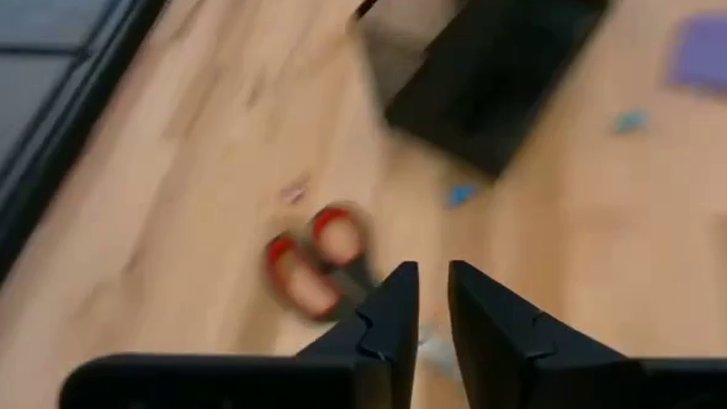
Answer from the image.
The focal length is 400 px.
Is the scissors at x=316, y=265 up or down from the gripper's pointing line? Down
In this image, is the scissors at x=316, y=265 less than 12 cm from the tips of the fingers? No
